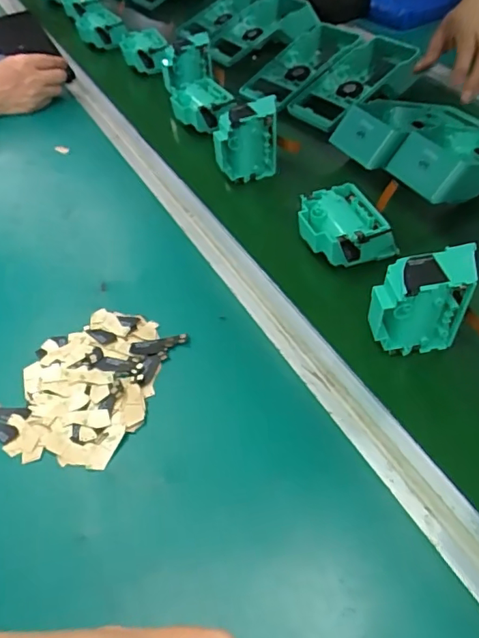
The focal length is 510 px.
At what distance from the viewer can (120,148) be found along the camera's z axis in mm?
649

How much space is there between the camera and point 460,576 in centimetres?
29.0

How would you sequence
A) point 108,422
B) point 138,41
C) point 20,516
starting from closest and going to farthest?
point 20,516 < point 108,422 < point 138,41

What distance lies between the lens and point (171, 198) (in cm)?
56.2

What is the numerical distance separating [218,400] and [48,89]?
1.835ft

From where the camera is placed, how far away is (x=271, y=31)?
2.784 feet

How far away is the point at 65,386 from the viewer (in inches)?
15.33

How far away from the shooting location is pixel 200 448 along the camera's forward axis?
0.357 metres

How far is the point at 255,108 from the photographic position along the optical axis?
0.535 meters

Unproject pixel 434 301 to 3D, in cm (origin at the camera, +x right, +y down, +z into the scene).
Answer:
(13.8, -1.2, 36.1)

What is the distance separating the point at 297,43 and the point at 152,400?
628 millimetres

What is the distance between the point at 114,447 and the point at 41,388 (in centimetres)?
8.3

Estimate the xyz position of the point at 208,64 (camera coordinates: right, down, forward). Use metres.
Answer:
(-0.045, -0.366, 0.731)

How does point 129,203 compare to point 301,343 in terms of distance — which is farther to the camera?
point 129,203

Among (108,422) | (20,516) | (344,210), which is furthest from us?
(344,210)

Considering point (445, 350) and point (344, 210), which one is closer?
point (445, 350)

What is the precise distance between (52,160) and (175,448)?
17.17 inches

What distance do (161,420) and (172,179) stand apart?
0.321 meters

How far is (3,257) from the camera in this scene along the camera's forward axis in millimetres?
546

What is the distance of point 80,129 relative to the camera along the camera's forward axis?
67.4 centimetres

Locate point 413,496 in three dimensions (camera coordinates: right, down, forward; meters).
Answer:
(0.110, 0.113, 0.323)

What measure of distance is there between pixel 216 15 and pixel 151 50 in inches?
8.36

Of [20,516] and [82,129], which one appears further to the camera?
[82,129]
